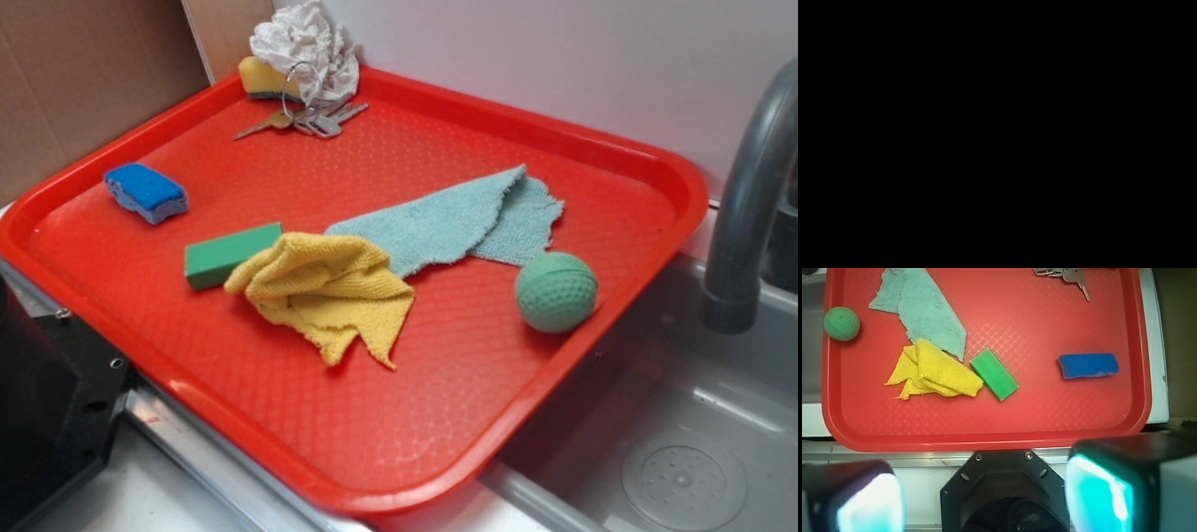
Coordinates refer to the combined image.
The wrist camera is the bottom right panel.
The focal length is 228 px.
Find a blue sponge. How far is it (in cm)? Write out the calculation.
Pixel: (1088, 365)
Endpoints: (1088, 353), (1089, 377)
Apparent size = sqrt((1089 - 1088)**2 + (377 - 353)**2) = 24 px
Physical size ~ 2.9 cm
Depth = focal length * physical size / apparent size = 228 * 2.9 / 24 = 27.5 cm
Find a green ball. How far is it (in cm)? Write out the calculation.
Pixel: (842, 323)
Endpoints: (823, 324), (860, 324)
Apparent size = 860 - 823 = 37 px
Physical size ~ 3.8 cm
Depth = focal length * physical size / apparent size = 228 * 3.8 / 37 = 23.4 cm
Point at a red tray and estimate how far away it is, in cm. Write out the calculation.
Pixel: (984, 431)
Endpoints: (823, 338), (1145, 338)
Apparent size = 1145 - 823 = 322 px
Physical size ~ 40.1 cm
Depth = focal length * physical size / apparent size = 228 * 40.1 / 322 = 28.4 cm
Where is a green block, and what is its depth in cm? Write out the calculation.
Pixel: (994, 373)
Endpoints: (978, 354), (1011, 394)
Apparent size = sqrt((1011 - 978)**2 + (394 - 354)**2) = 52 px
Physical size ~ 6.0 cm
Depth = focal length * physical size / apparent size = 228 * 6.0 / 52 = 26.3 cm
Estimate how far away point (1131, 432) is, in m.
0.274
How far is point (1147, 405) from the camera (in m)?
0.275
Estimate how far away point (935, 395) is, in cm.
27.8
